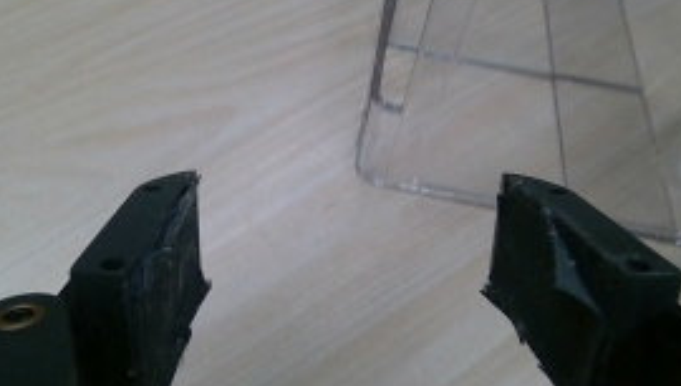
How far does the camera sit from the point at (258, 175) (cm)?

It's about 20.8 centimetres away.

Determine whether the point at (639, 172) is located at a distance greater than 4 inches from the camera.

yes

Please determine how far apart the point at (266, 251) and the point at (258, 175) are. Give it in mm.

It's about 33 millimetres.

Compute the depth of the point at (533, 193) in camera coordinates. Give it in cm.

8.1 centimetres from the camera.

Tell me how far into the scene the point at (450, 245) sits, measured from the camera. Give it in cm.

Roughly 20.2 centimetres from the viewpoint.

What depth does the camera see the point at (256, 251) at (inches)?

That's 7.5 inches.

